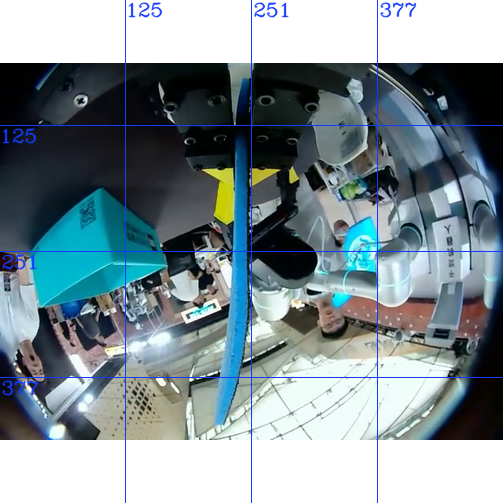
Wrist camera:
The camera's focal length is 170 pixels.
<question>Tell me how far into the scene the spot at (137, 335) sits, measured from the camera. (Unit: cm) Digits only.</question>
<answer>488</answer>
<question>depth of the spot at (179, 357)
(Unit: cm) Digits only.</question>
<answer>538</answer>
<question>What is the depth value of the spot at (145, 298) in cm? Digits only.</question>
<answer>405</answer>
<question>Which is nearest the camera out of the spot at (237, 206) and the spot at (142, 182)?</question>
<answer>spot at (237, 206)</answer>
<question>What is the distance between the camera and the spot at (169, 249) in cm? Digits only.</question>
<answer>169</answer>
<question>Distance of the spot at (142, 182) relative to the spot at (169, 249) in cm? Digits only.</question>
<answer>154</answer>
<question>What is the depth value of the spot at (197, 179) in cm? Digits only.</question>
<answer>37</answer>
